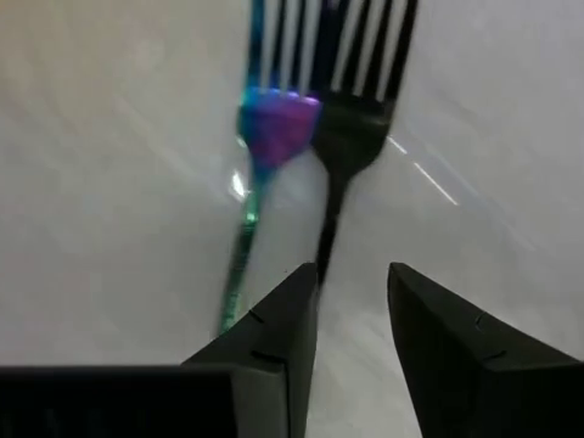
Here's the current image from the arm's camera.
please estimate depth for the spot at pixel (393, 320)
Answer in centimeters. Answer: approx. 10.2 cm
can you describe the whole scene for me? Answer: two forks lie side by side on a pale, slightly shiny surface, one with a shimmery blue, purple and green finish and the other black. the dark fingers of a gripper reach in from the bottom of the view. the picture is a bit blurry, and the tips of the forks are cut off at the top.
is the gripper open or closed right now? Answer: it's open, with a gap between its two fingers.
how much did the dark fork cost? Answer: can't tell from the photo
